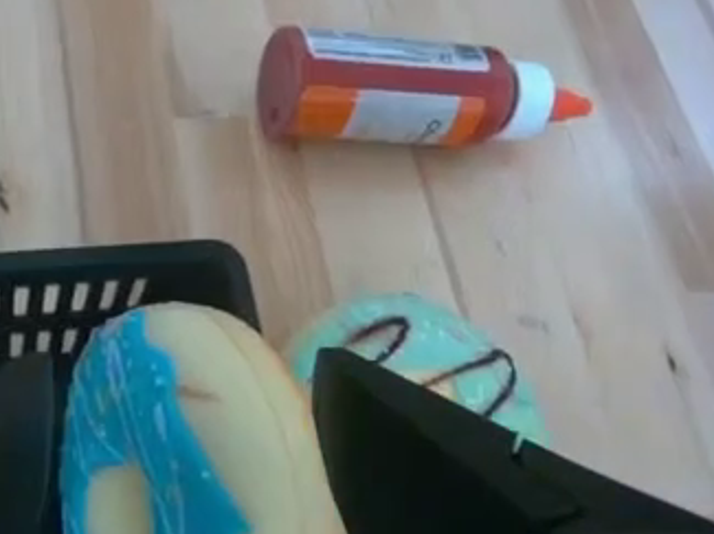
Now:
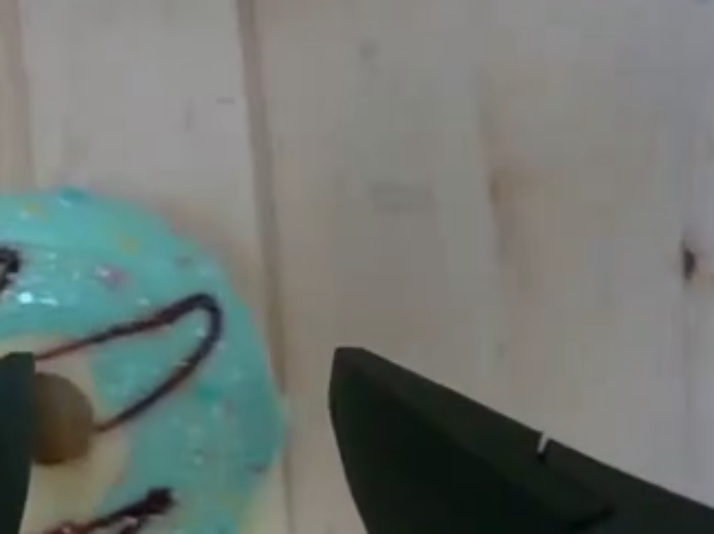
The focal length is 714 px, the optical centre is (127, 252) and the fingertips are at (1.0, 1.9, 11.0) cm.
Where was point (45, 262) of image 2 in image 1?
[422, 326]
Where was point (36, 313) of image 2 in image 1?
[424, 354]
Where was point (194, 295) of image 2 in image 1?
[498, 348]
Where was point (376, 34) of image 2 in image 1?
[506, 243]
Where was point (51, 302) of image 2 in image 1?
[431, 348]
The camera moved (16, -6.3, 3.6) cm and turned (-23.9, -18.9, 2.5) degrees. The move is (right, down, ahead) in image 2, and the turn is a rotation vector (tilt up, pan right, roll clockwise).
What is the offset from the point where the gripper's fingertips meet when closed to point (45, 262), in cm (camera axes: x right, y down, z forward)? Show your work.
In image 1: (422, 326)
Lens distortion: small
Corrected for the turn = (422, 326) rotated by (23.9, 18.9, -2.5) degrees = (784, -26)
Disparity in x = 784 - 45 = 739 px
Pixels from centre = 784 - 127 = 657 px
Depth = (focal length × move right - pixels from centre × move ahead) / disparity = (714 × 16 - 657 × 3.6) / 739 = (11424 - 2365.2) / 739 = 9058.8 / 739 = 12.3 cm
Right of the camera = (x - centre x) × depth / focal length = (45 - 127) × 12.3 / 714 = -1.4 cm
Down from the camera = (y - centre y) × depth / focal length = (262 - 252) × 12.3 / 714 = 0.2 cm
From the fingertips = (right, down, depth) - fingertips = (-1.4, 0.2, 12.3) - (1.0, 1.9, 11.0) = (-2.4, -1.7, 1.3) cm
Would the fingertips close on that exact spot? no
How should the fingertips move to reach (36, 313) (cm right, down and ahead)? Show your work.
In image 1: (424, 354)
Lens distortion: small
Corrected for the turn = (424, 354) rotated by (23.9, 18.9, -2.5) degrees = (778, 12)
Disparity in x = 778 - 36 = 742 px
Pixels from centre = 778 - 127 = 651 px
Depth = (focal length × move right - pixels from centre × move ahead) / disparity = (714 × 16 - 651 × 3.6) / 742 = (11424 - 2343.6) / 742 = 9080.4 / 742 = 12.2 cm
Right of the camera = (x - centre x) × depth / focal length = (36 - 127) × 12.2 / 714 = -1.6 cm
Down from the camera = (y - centre y) × depth / focal length = (313 - 252) × 12.2 / 714 = 1.0 cm
From the fingertips = (right, down, depth) - fingertips = (-1.6, 1.0, 12.2) - (1.0, 1.9, 11.0) = (-2.6, -0.9, 1.2) cm
Would the fingertips close on that exact spot? maybe
